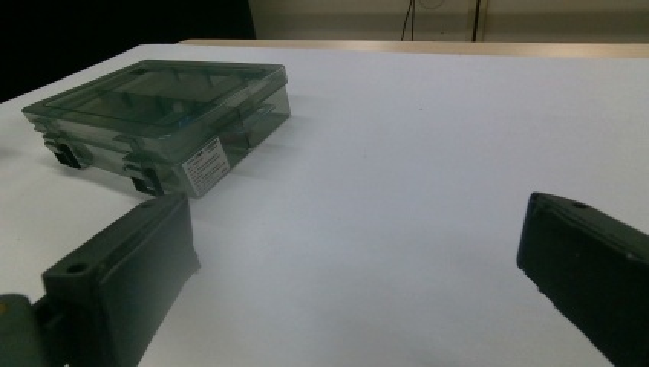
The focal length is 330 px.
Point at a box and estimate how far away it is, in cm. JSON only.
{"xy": [144, 110], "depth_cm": 27.8}
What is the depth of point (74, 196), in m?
0.263
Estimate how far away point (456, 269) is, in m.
0.158
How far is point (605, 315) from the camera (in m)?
0.061
